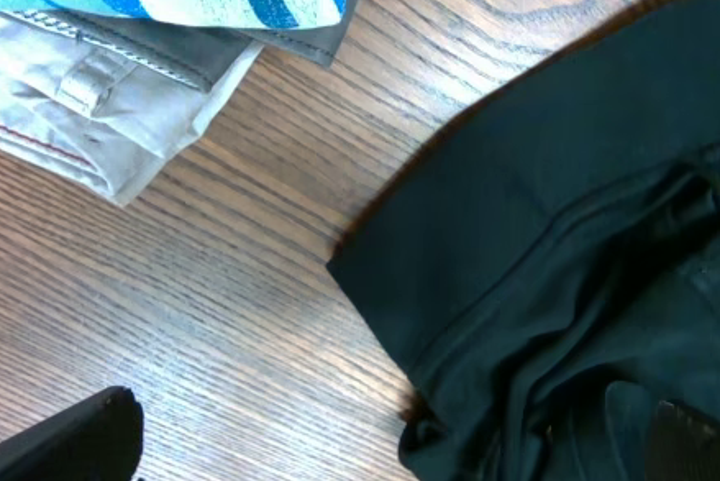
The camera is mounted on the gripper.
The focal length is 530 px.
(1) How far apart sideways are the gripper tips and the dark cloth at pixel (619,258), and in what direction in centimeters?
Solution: 9.0 right
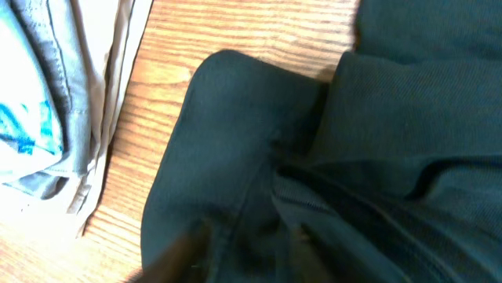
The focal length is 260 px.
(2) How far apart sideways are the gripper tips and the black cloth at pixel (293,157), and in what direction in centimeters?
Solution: 2.5 right
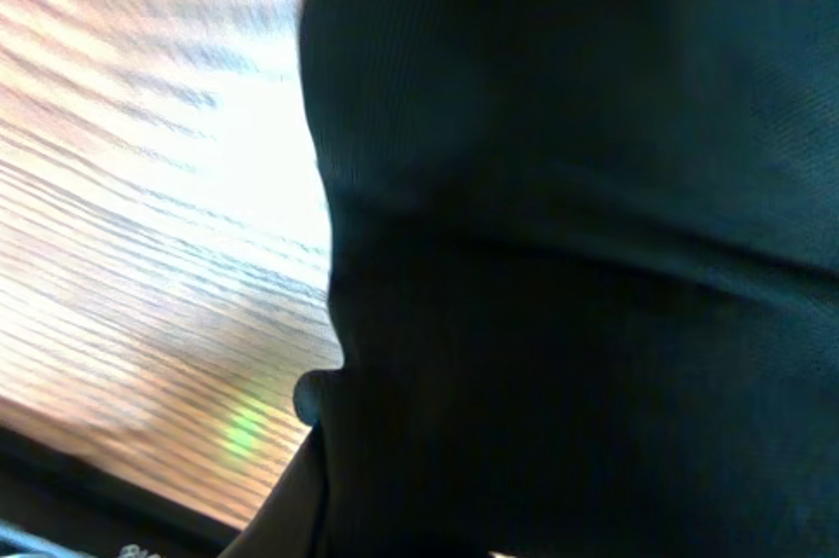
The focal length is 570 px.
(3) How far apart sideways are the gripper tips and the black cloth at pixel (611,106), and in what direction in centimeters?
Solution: 4.2 right
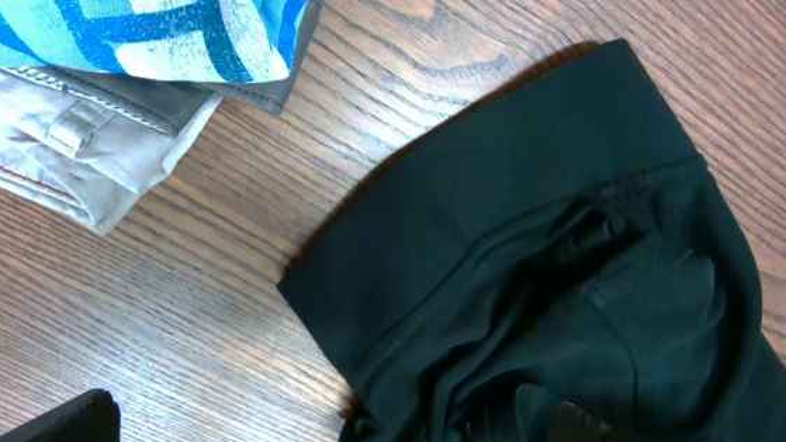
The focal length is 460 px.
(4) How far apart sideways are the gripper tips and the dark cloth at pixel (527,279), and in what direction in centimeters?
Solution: 8.9 right
